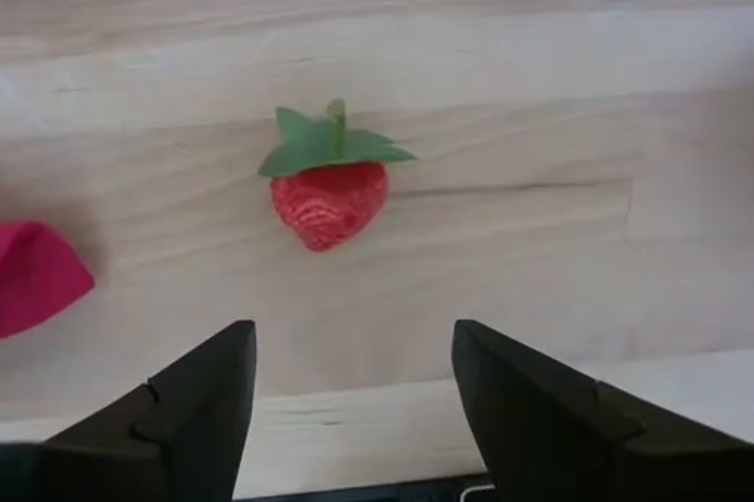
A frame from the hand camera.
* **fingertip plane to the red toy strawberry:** 2.7 cm.
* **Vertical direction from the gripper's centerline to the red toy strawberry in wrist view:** Up.
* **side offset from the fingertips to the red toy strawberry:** Left 0.8 cm.
